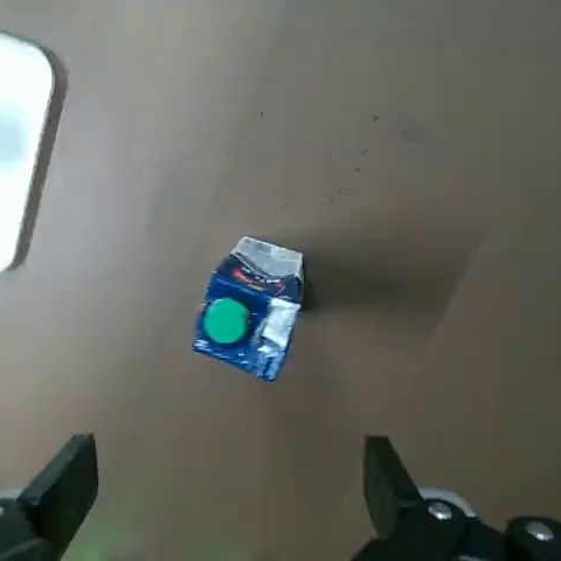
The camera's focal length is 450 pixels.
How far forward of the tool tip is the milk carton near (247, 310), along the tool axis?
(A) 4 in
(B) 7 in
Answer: B
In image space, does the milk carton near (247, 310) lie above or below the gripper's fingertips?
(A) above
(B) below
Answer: A
